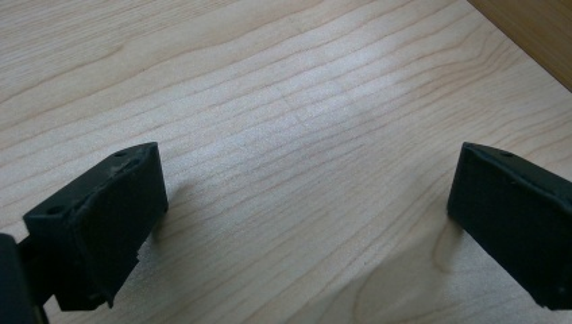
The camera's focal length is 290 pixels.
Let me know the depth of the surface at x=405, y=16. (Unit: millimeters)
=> 125 millimeters.
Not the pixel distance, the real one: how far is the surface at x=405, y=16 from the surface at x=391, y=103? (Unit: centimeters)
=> 4.6 centimeters.
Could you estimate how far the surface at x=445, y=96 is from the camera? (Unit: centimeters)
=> 11.0 centimeters.
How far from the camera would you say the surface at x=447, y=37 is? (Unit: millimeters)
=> 121 millimeters.
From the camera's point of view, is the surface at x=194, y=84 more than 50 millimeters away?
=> Yes.
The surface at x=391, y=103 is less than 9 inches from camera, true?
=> Yes.
